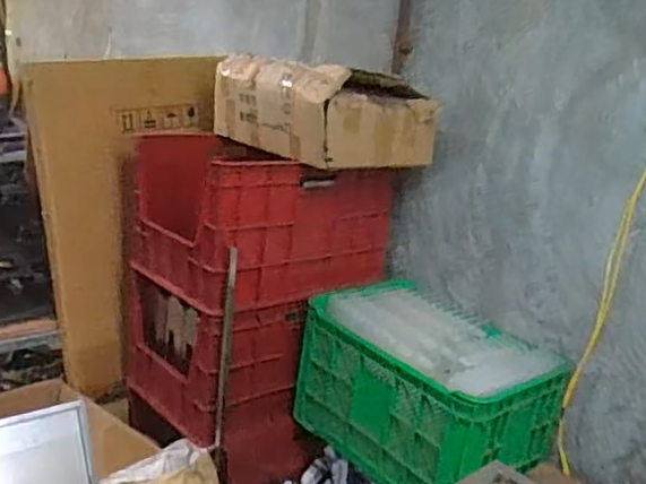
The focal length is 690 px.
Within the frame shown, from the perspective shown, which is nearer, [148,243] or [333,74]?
[333,74]

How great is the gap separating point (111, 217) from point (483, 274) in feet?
3.068

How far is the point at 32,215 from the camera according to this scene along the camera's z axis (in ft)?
6.015

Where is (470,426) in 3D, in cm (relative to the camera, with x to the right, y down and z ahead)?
(27.3, 34.3, 128.2)

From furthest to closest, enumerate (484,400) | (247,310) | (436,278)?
(436,278), (247,310), (484,400)

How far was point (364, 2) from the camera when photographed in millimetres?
1789

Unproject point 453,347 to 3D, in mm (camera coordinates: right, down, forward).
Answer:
(292, 237, 1549)

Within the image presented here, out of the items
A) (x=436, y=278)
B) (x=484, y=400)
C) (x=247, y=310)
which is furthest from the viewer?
(x=436, y=278)

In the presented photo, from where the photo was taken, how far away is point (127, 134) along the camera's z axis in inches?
69.24

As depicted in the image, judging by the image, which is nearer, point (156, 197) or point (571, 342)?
point (571, 342)

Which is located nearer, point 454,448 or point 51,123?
point 454,448

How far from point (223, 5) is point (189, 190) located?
920 millimetres

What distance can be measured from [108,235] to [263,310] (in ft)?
1.583

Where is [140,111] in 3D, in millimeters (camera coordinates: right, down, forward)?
(-468, -335, 1772)

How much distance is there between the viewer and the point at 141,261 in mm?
1660

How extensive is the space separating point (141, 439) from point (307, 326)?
0.507 metres

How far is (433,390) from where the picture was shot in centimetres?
132.9

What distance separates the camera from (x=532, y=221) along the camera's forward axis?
4.961ft

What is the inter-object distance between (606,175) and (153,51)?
1875 millimetres

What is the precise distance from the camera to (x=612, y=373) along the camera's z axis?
1403 millimetres

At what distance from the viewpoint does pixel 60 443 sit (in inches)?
55.80

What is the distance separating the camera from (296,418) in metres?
1.651

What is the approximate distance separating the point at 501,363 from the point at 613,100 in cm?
55.7
